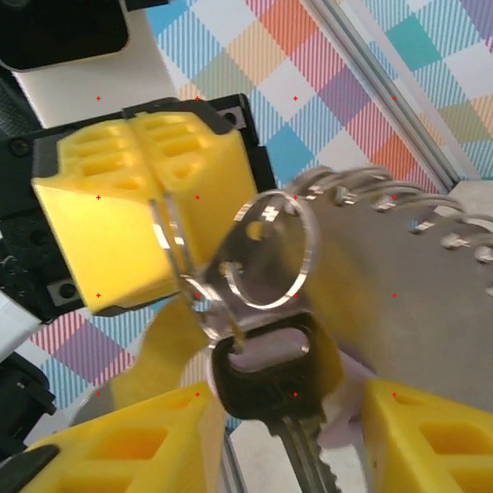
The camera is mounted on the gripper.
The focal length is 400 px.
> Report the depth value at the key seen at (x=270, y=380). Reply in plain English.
I'd say 80 millimeters.
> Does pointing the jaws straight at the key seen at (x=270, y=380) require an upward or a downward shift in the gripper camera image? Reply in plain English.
Move the hand up.
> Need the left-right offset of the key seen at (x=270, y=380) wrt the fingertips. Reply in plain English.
4 millimeters left or so.
